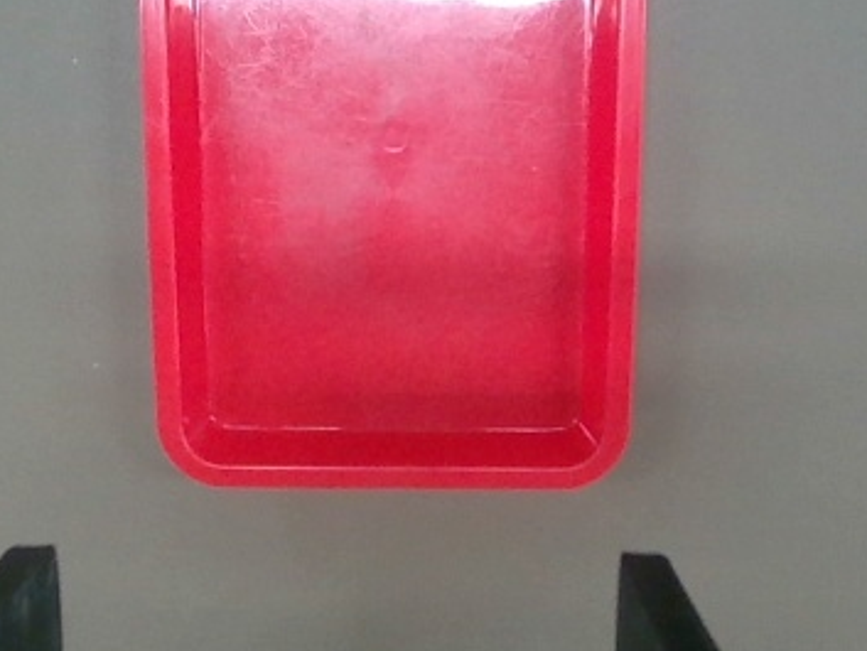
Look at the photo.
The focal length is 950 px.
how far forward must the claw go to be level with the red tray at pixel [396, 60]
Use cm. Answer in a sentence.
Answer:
The red tray at pixel [396, 60] lies ahead of the gripper tips, along the gripper axis, by 37.7 cm.
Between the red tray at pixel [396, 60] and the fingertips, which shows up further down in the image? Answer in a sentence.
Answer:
The fingertips are further down in the image.
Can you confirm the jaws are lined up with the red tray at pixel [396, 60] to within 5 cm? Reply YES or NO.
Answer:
NO
